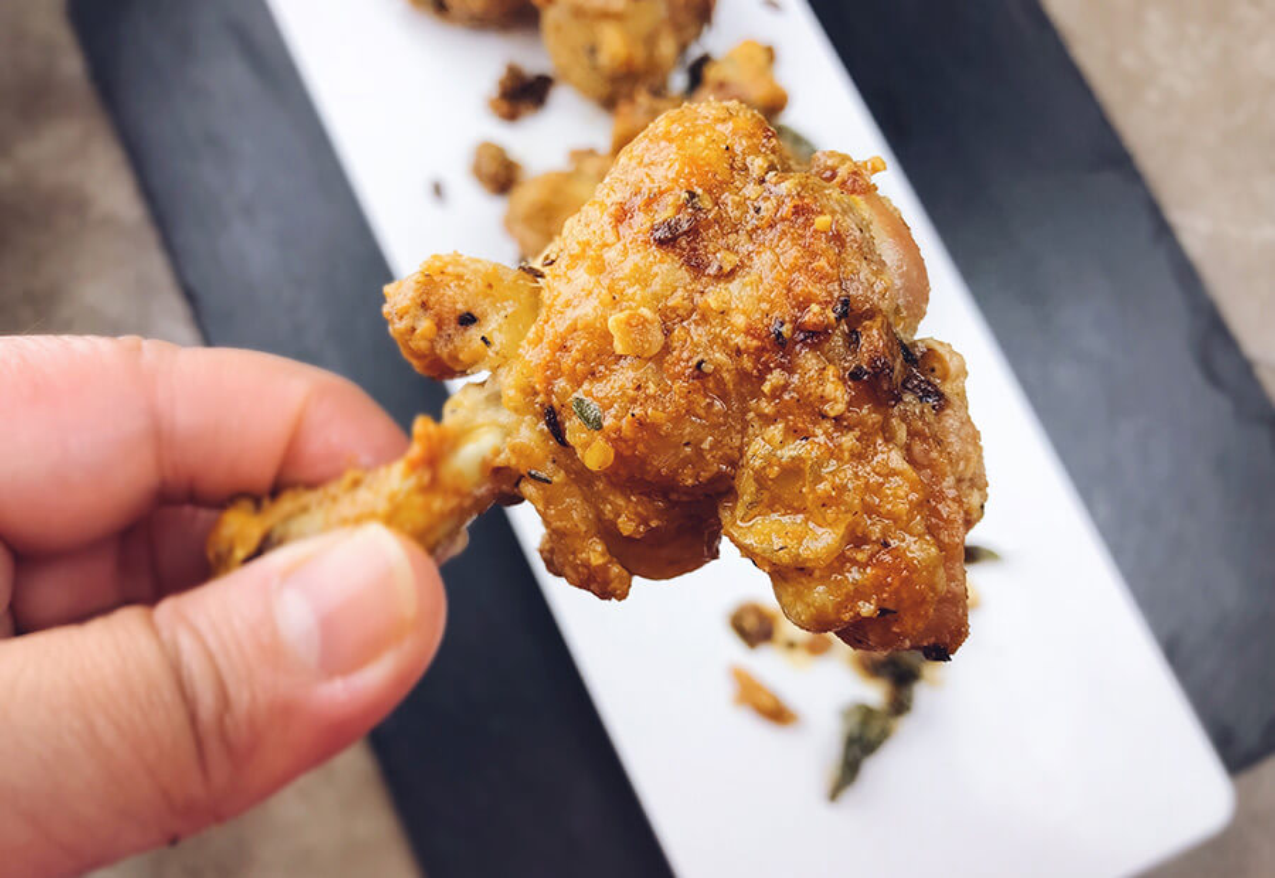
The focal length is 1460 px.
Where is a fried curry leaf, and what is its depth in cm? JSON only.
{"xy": [860, 742], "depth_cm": 23.4}
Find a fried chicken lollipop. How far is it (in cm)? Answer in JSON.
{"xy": [692, 391], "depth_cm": 15.2}
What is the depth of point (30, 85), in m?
0.279
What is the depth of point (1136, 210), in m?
0.262
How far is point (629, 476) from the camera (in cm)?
15.7
